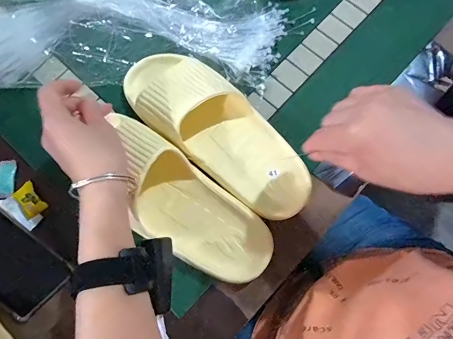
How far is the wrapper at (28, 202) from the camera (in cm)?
39.0
